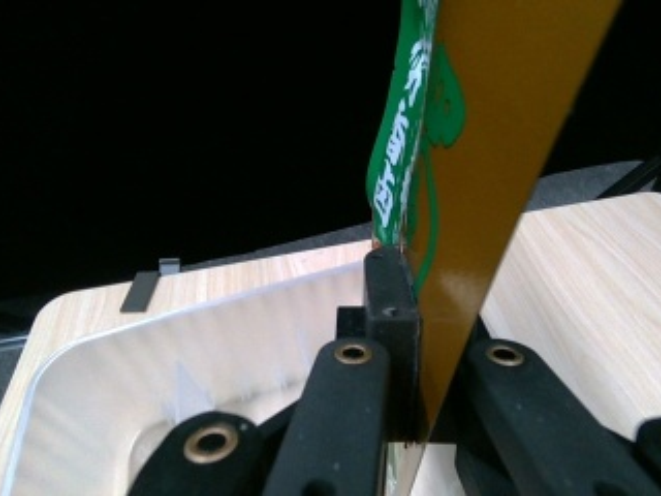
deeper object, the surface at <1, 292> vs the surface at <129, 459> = the surface at <1, 292>
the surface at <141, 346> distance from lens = 26.7 centimeters
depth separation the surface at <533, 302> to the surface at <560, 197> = 87.4 centimeters
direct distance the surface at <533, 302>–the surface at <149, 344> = 28.4 centimeters
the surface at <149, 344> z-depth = 26.8 centimeters
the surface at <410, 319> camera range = 7.8 centimeters
